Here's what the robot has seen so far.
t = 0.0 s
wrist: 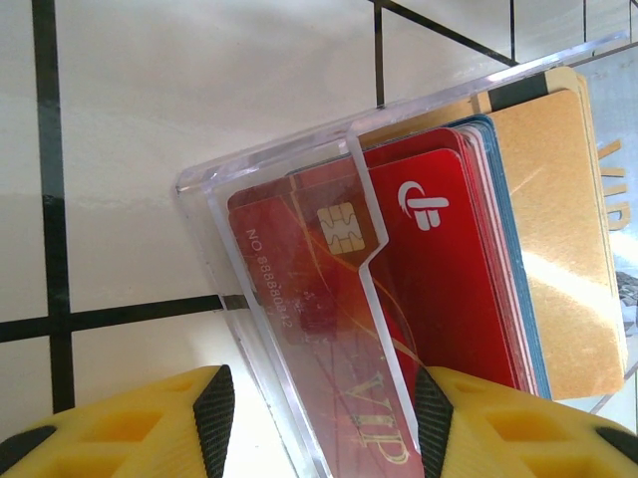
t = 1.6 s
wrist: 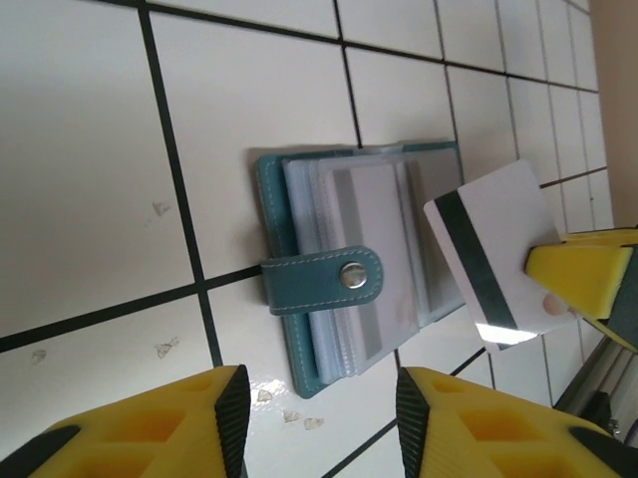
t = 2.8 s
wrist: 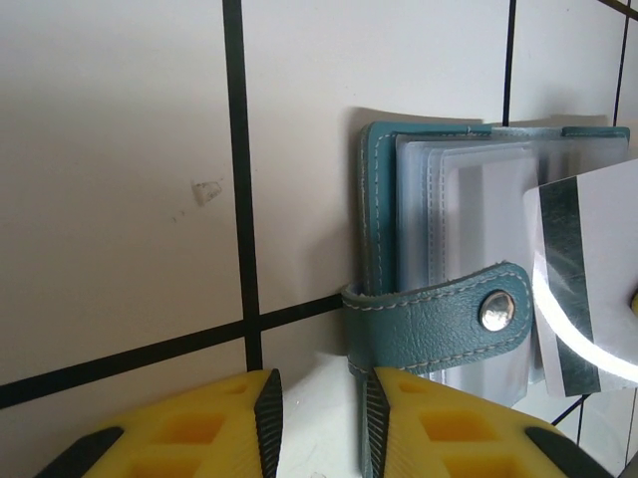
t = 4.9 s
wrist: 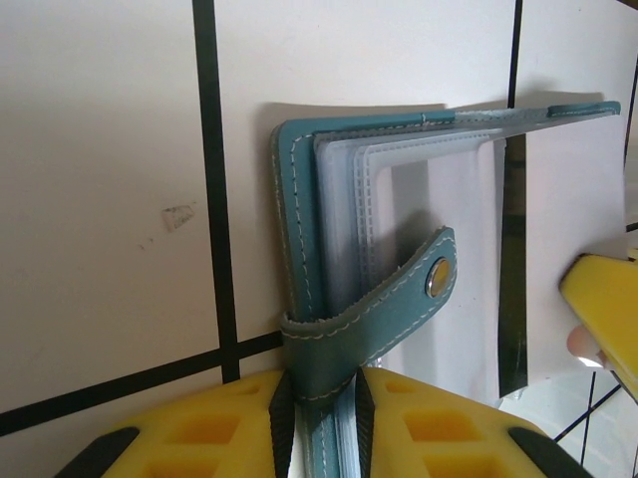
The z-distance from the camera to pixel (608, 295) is 121 millimetres.
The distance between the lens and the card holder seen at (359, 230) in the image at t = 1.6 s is 185 millimetres.
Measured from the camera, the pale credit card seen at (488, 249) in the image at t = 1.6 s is 193 millimetres away.
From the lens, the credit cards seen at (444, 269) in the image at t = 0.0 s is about 79 millimetres away.
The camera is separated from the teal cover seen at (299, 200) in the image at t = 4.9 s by 79 millimetres.
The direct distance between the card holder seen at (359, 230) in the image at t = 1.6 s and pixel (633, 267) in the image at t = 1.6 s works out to 118 millimetres.
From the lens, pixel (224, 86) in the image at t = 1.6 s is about 154 millimetres away.
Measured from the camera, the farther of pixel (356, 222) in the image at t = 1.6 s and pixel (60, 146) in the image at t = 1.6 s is pixel (356, 222) in the image at t = 1.6 s.
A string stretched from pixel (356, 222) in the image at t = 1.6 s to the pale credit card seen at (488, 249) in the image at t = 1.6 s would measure 67 millimetres.
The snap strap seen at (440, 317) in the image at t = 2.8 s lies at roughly 90 millimetres from the camera.
